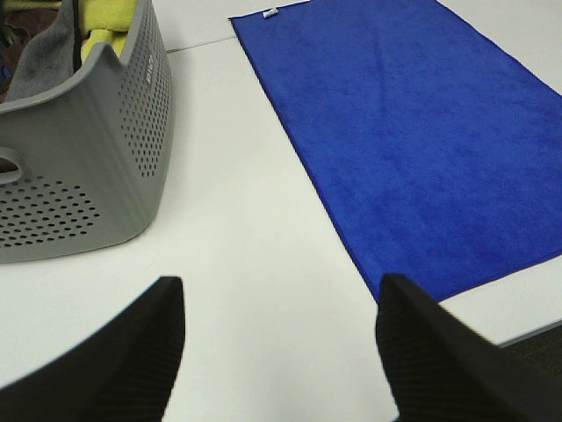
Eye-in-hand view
Q1. Question for the scene: gripper goes 0.3 m ahead in its facing direction — is the blue towel at [426, 136] still beyond it?
[A] No
[B] Yes
A1. B

Q2. In this picture, the blue towel at [426, 136] is left of the gripper or right?
[A] right
[B] left
A2. A

